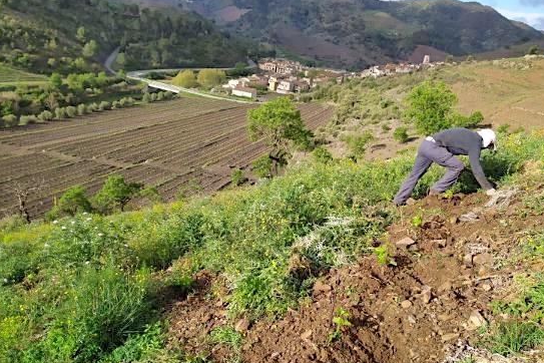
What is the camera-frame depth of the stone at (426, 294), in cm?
374.0
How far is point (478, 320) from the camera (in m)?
3.375
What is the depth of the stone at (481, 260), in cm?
417.2
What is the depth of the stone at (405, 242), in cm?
460.4
